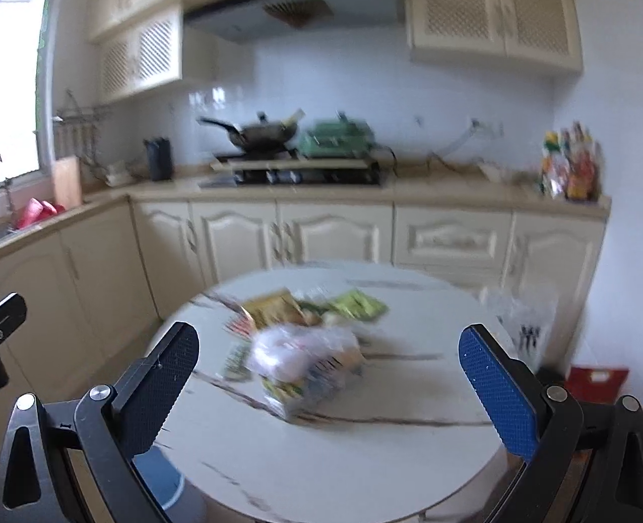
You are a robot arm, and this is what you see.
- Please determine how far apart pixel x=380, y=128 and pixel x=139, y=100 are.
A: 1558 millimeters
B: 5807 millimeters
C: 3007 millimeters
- A
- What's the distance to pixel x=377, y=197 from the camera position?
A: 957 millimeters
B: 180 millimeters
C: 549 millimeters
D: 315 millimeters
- A
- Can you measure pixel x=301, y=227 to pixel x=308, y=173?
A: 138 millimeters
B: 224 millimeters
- B
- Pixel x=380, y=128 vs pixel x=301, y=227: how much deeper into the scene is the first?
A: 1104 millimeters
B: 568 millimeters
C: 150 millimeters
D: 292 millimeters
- D
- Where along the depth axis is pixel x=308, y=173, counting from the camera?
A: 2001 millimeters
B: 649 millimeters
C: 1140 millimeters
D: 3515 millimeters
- C
